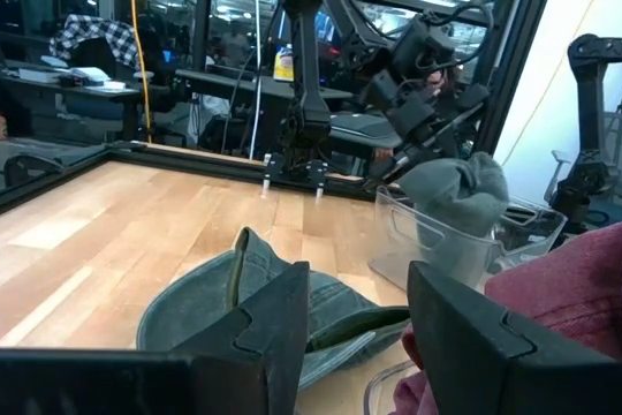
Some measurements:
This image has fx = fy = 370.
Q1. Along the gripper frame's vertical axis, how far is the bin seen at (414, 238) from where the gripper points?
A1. 4.9 in down

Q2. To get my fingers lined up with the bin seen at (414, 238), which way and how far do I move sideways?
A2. 4.1 in to the right

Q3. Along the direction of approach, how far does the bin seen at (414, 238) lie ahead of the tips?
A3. 12.2 in

